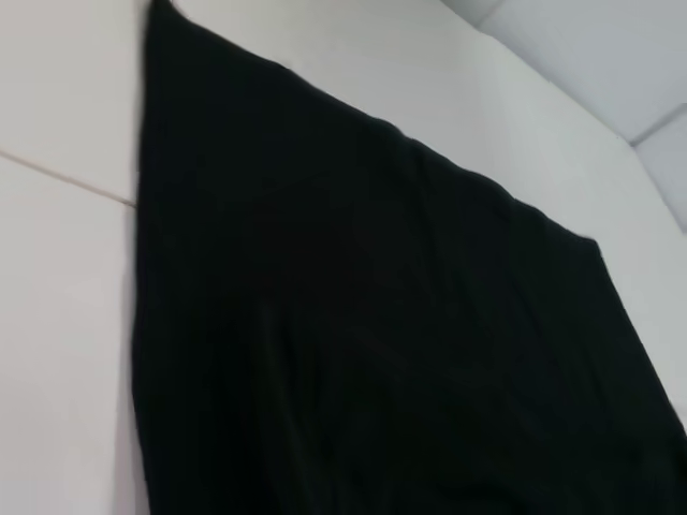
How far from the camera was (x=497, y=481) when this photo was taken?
1.230 ft

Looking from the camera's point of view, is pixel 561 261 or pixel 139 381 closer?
pixel 139 381

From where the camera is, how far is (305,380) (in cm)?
32.3

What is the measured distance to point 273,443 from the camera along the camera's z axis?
289mm

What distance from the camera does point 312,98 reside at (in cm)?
49.6

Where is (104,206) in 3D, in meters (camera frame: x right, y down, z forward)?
(-0.109, -0.026, 0.310)

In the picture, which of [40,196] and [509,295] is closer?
[40,196]

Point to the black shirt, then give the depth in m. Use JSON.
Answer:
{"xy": [354, 323], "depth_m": 0.373}

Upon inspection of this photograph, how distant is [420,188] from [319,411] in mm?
255

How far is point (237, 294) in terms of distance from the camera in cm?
32.7

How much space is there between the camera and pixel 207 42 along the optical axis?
444 mm

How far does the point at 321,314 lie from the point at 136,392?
121 mm

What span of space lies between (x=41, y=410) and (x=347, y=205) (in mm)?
249

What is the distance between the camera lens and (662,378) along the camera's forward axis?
2.079ft

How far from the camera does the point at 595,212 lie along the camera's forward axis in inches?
31.20

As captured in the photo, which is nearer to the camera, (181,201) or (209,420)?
(209,420)

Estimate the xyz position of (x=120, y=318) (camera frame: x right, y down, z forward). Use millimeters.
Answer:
(-92, 24, 281)

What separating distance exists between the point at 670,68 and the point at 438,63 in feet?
1.674
